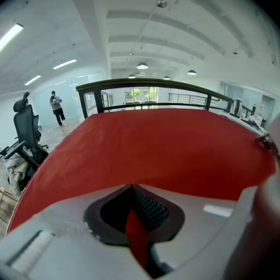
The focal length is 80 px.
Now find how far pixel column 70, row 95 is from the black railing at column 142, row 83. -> about 541 cm
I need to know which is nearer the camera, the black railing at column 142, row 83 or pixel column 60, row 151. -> pixel column 60, row 151
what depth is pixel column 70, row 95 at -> about 354 cm
